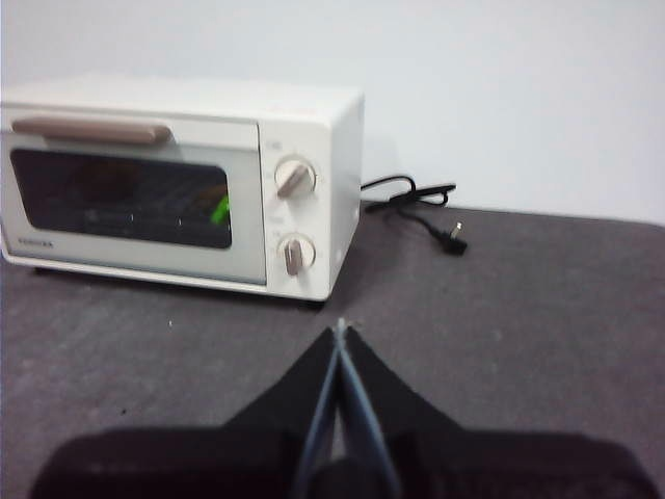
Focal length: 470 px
Of the surface at 275,283 and the surface at 380,81, the one sitting further away is the surface at 380,81.
The camera sees the surface at 543,218 at a depth of 769 mm.
The distance between the camera and the surface at 307,295 comes out to 470 mm.
Of the two, the surface at 501,97 and the surface at 179,96, the one nearest the camera is the surface at 179,96.
